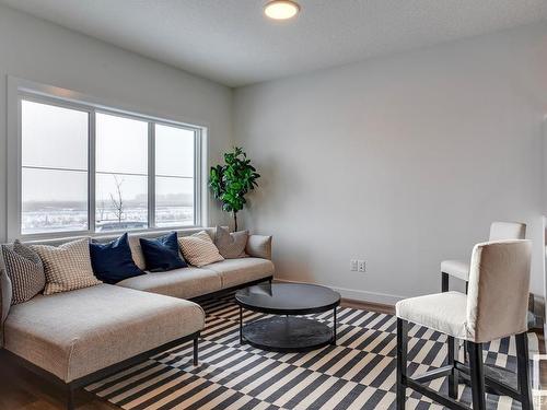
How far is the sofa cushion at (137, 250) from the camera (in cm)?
370.2
